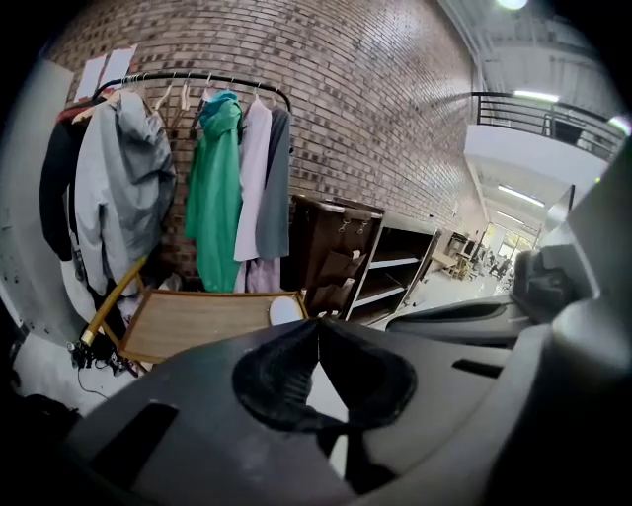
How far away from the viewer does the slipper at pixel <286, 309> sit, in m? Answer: 0.517 m
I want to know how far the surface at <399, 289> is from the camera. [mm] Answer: 1200 mm
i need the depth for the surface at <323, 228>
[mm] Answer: 589 mm
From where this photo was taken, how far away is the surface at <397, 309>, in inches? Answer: 52.3 in
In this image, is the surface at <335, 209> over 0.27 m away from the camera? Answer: Yes
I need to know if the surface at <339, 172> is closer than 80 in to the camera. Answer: Yes
